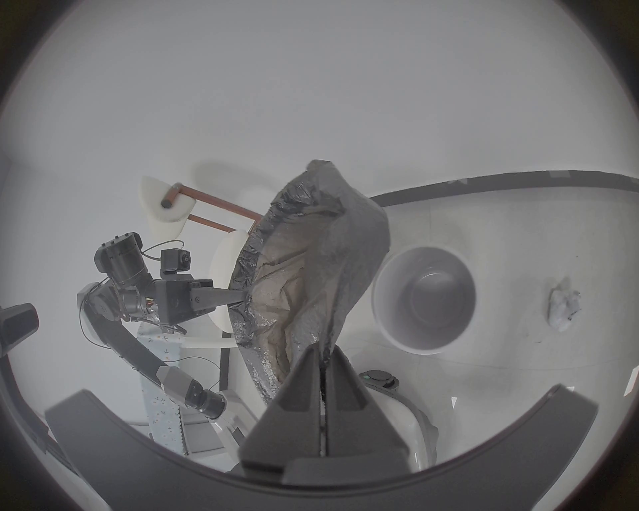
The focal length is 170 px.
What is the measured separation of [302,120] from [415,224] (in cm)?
48.2

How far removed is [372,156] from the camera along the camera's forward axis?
0.428 m

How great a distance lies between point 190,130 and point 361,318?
2.786ft

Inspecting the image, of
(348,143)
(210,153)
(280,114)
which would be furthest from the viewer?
(210,153)

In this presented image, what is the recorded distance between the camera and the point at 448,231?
470 millimetres

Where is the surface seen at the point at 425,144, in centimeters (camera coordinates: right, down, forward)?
(26.1, -27.1, 33.1)

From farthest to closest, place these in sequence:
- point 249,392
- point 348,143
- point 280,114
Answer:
1. point 249,392
2. point 348,143
3. point 280,114

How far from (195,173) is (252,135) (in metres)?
0.420

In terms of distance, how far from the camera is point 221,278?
0.506 m

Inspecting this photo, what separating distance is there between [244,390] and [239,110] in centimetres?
145.7

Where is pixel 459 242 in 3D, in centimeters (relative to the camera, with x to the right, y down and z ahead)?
(43.7, -4.1, 44.0)

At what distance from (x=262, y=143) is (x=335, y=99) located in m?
0.258

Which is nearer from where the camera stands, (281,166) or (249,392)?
(281,166)

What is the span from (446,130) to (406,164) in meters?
0.157

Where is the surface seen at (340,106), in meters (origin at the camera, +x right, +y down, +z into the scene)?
(0.047, -0.316, 0.291)

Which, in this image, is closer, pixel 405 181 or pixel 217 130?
pixel 217 130

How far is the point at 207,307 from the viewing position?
0.173m

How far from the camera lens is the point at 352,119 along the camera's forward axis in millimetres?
320

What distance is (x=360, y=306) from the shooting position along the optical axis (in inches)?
24.27

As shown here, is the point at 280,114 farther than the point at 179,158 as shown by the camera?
No

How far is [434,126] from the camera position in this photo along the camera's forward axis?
273 millimetres

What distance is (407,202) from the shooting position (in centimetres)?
58.6

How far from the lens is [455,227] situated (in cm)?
45.6
